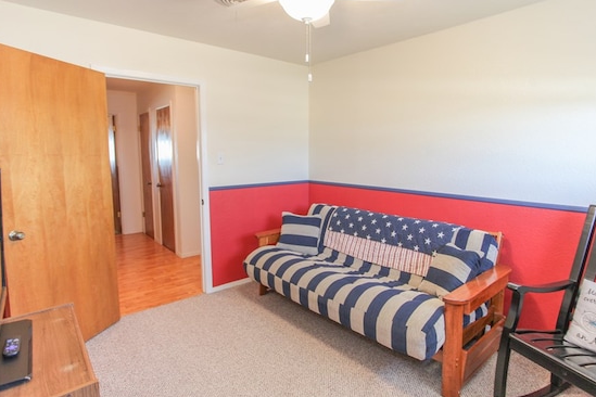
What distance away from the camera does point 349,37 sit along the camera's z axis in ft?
9.10

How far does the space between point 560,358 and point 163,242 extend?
180 inches

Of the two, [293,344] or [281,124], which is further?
[281,124]

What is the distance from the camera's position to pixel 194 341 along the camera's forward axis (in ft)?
8.22

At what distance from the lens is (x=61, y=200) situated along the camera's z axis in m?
2.31

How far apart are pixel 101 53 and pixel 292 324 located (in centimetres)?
249

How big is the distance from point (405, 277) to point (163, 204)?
351cm

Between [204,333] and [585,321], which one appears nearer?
[585,321]

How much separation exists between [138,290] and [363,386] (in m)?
2.40

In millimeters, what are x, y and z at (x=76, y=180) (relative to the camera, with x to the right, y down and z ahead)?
(-1486, -124, 2403)

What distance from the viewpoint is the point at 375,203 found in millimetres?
3266

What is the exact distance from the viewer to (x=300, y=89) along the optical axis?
3803mm

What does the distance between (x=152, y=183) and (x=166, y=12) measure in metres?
3.18

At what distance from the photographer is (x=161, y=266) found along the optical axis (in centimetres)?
408

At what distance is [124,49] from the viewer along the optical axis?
2689 millimetres

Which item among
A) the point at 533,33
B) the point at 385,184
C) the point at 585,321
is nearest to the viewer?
the point at 585,321

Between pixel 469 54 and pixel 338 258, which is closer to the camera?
pixel 469 54

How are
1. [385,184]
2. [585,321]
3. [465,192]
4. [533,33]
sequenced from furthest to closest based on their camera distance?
[385,184]
[465,192]
[533,33]
[585,321]

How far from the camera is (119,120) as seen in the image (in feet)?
17.4

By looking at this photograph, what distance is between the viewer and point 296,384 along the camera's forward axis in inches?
79.4

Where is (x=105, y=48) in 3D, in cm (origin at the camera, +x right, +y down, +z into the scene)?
(-142, -112, 261)

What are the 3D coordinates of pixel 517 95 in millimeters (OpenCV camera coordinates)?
(1490, -696, 2228)

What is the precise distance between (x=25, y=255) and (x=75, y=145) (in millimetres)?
740
